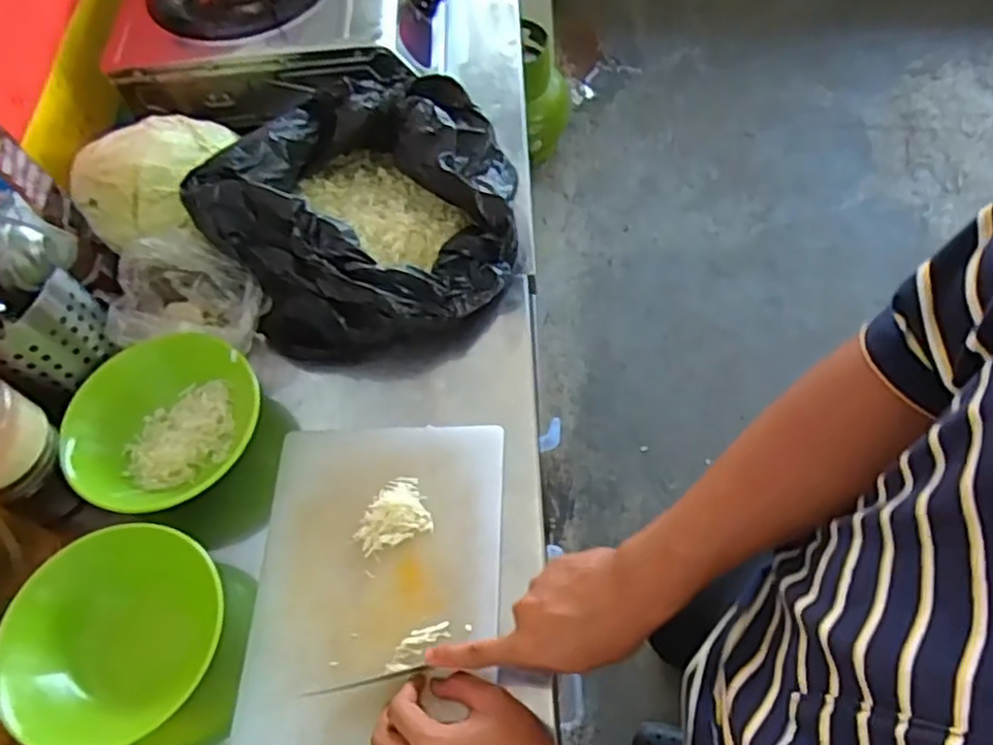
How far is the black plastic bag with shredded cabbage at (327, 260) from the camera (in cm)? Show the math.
Edges: (261, 328), (517, 175)
Actual span: about 30.3 cm
Span in pixels = sqrt((517 - 261)^2 + (328 - 175)^2) = 298 px
Focal length: about 700 px
Distance from the camera = focal length * actual span / span in pixels = 700 * 30.3 / 298 = 71.2 cm
